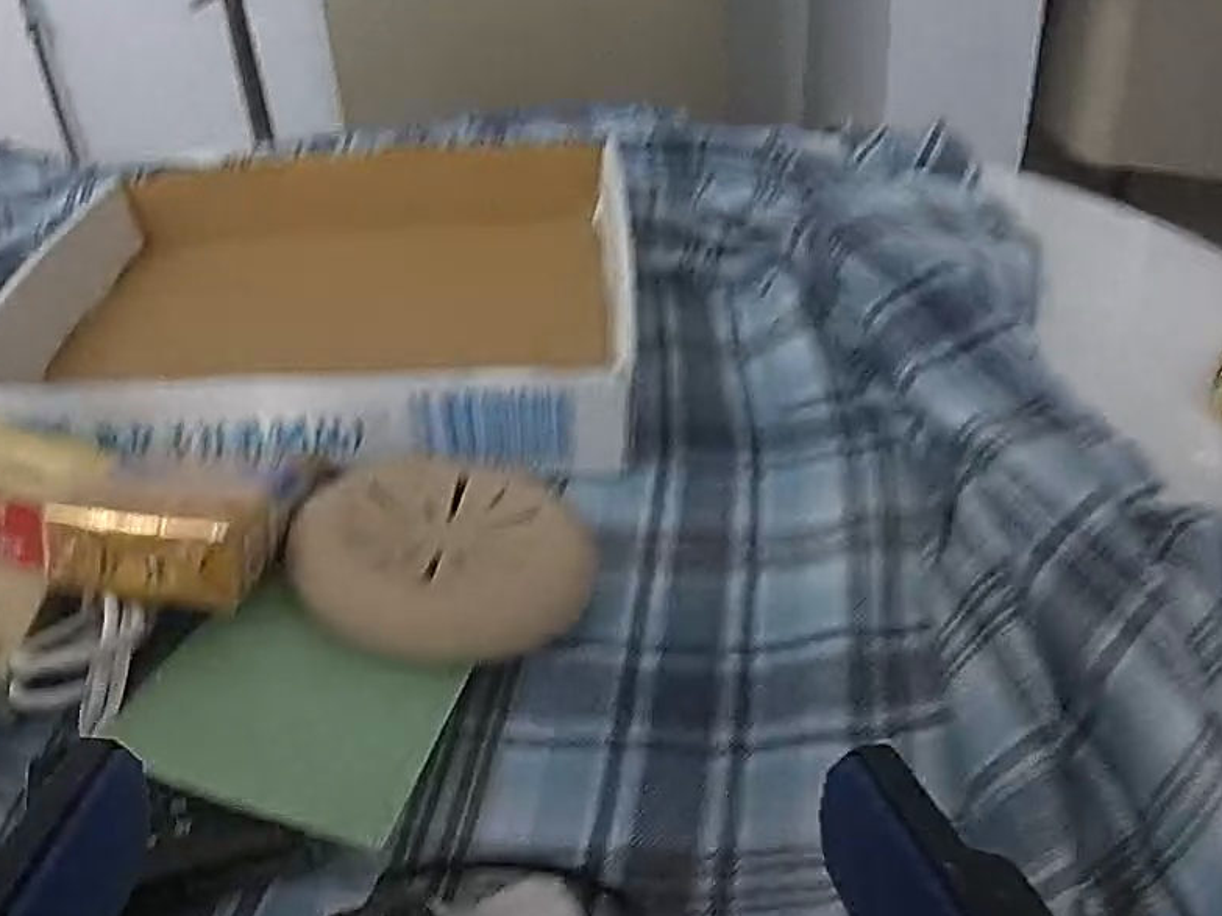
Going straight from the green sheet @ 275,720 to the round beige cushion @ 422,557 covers 5.6 cm.
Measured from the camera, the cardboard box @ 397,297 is 38.8 cm away.
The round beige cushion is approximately 7.7 cm in width.
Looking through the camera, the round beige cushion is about 24.0 cm away.
